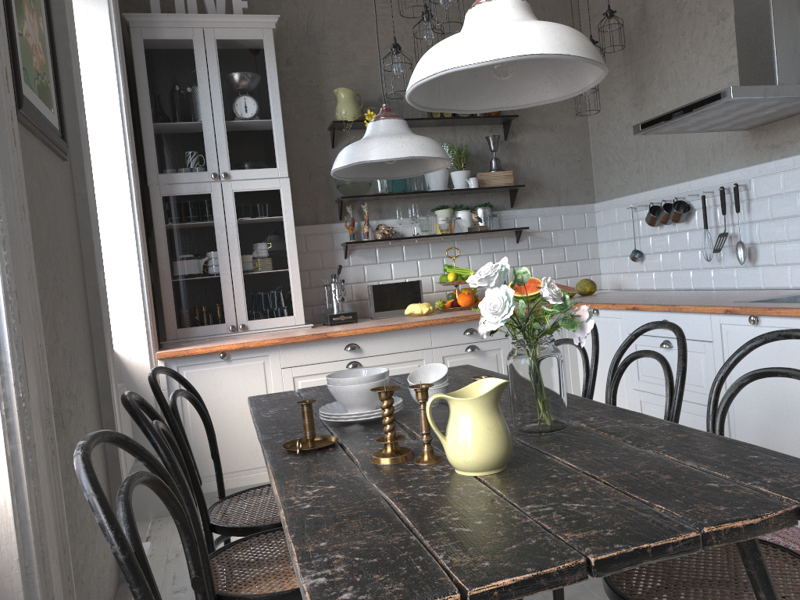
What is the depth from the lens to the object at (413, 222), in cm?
475.9
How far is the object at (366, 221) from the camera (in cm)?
465.2
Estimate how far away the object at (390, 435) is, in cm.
150.8
